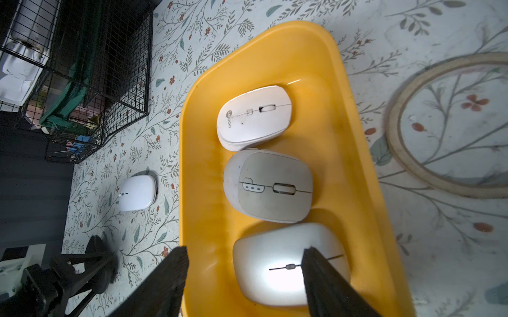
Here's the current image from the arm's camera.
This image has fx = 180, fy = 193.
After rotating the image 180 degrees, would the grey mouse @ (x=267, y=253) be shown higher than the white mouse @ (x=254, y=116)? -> Yes.
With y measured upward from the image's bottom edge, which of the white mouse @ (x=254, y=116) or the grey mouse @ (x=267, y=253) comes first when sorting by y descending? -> The white mouse.
